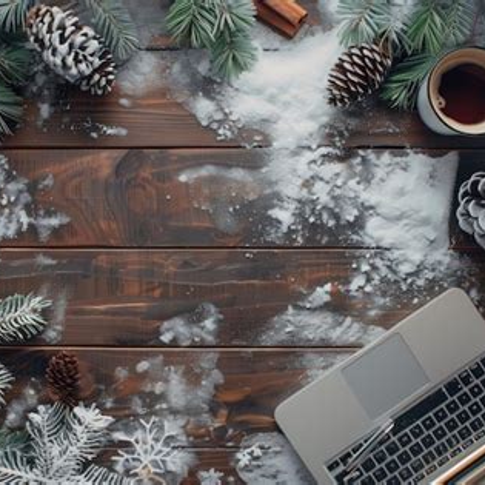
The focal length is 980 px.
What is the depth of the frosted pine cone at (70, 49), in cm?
118.4
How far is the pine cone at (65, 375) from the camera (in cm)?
119.9
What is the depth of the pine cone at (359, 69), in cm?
119.9
